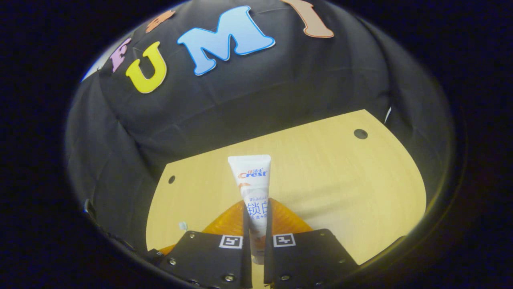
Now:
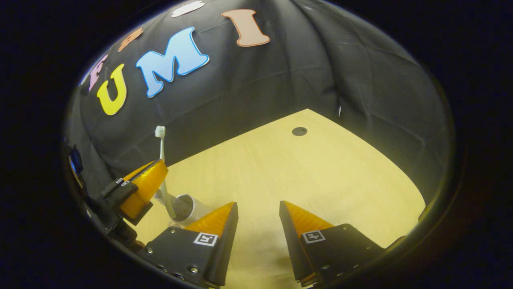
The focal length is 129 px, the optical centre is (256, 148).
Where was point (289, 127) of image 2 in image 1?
[350, 127]
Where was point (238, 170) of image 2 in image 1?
[308, 166]
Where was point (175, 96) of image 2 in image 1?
[231, 76]
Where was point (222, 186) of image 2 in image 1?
[292, 181]
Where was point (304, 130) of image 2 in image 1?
[365, 133]
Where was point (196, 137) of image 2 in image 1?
[251, 121]
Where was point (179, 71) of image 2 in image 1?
[237, 50]
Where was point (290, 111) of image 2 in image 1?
[347, 108]
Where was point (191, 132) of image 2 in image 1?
[247, 116]
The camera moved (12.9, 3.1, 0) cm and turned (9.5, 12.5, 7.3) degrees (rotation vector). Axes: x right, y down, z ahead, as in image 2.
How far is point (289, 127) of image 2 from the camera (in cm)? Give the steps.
Match in image 1: (350, 127)
Lens distortion: too large to triangulate
Depth by eye ≈ 45.4 cm
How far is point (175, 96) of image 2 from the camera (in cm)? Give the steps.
Match in image 1: (231, 76)
Lens distortion: too large to triangulate
Depth by eye ≈ 44.6 cm
